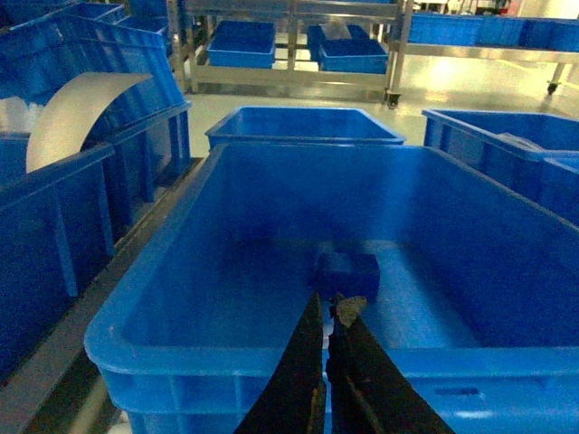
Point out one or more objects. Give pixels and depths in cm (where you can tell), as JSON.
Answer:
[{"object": "bin", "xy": [244, 358]}, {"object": "pale curved sheet", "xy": [77, 113], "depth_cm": 46.4}]

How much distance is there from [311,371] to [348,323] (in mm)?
20

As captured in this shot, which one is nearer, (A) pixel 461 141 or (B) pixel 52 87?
(B) pixel 52 87

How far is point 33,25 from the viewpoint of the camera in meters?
0.494

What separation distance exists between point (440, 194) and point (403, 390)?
18.28 inches

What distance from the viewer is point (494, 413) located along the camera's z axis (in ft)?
0.491

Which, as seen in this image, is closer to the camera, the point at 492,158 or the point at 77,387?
the point at 77,387

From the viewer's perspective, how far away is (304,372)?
0.230 feet

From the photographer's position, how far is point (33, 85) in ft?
1.724

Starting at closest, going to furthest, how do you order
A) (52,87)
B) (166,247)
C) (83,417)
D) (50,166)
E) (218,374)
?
(218,374) → (166,247) → (83,417) → (50,166) → (52,87)

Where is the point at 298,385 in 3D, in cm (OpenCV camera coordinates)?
(0.0, 2.9, 6.7)

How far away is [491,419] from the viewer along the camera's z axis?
0.150m

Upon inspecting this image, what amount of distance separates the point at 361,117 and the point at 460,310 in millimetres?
578

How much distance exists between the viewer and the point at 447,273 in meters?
0.473

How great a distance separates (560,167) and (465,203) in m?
0.165

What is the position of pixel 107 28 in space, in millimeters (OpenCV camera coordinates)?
(-314, -326, 598)

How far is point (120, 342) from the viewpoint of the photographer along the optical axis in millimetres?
152

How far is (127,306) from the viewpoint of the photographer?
0.177 metres
